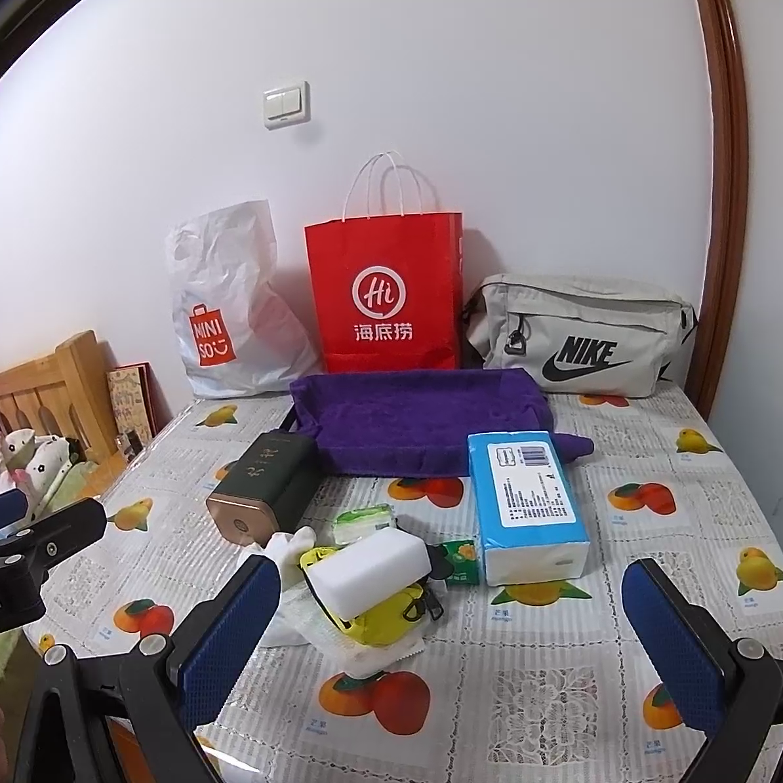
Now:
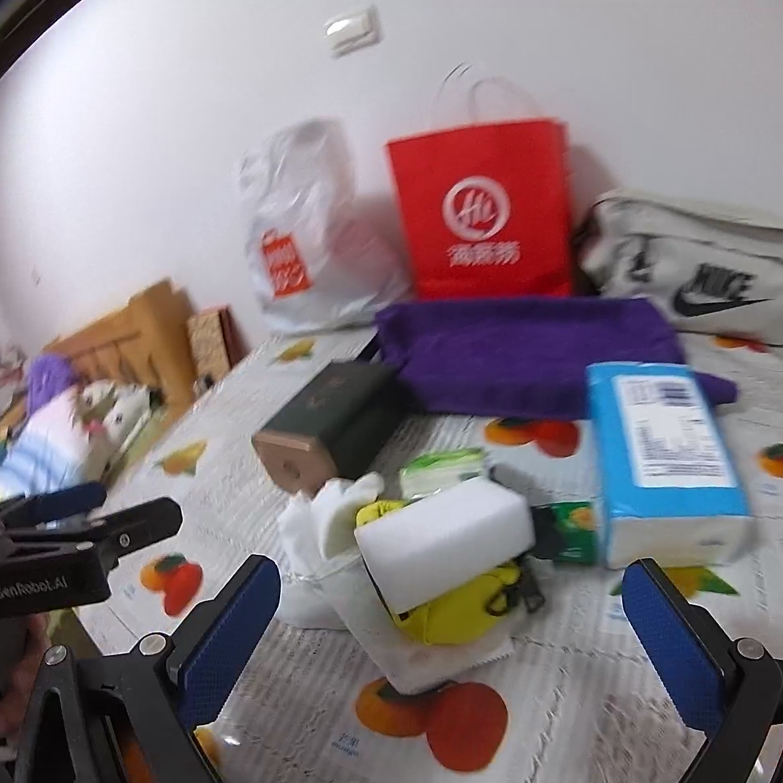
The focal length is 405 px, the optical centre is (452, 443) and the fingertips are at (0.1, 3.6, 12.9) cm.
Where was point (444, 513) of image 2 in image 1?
[368, 552]
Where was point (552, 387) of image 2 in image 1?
[440, 452]
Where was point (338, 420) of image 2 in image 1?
[276, 485]
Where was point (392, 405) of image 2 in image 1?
[313, 469]
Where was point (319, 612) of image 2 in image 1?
[280, 632]
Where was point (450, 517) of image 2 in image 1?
[372, 554]
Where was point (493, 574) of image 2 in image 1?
[405, 592]
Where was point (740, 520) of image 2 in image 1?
[583, 545]
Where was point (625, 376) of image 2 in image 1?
[496, 444]
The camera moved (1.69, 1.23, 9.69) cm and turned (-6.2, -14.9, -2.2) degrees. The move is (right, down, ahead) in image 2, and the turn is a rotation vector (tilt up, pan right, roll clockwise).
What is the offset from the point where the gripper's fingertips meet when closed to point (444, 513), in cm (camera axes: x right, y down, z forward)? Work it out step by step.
Match in image 1: (368, 552)
Lens distortion: too large to triangulate
Depth by eye ~ 20.1 cm
Right of the camera = (x - centre x) * depth / focal length = (444 - 452) * 20.1 / 405 = -0.4 cm
Down from the camera = (y - centre y) * depth / focal length = (513 - 443) * 20.1 / 405 = 3.5 cm
From the fingertips = (right, down, depth) - fingertips = (-0.4, 3.5, 20.1) - (0.1, 3.6, 12.9) = (-0.5, -0.1, 7.2) cm
Between the fingers? no
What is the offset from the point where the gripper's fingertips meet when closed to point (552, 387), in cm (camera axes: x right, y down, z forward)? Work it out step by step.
Match in image 1: (440, 452)
Lens distortion: too large to triangulate
Depth by eye ~ 33.9 cm
Right of the camera ~ 8.6 cm
Down from the camera ~ -4.8 cm
From the fingertips = (right, down, depth) - fingertips = (8.6, -4.8, 33.9) - (0.1, 3.6, 12.9) = (8.5, -8.4, 21.0) cm
Between the fingers? no
